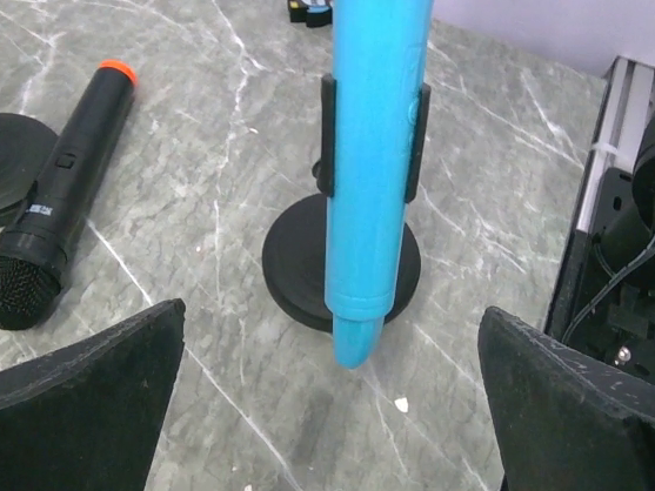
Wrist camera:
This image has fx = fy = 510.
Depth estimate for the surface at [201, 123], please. 45.0 cm
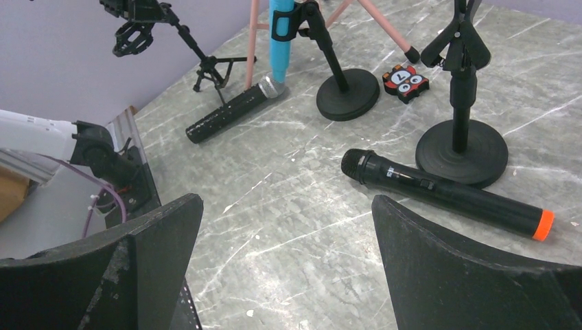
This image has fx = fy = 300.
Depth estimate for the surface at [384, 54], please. 56.7 cm
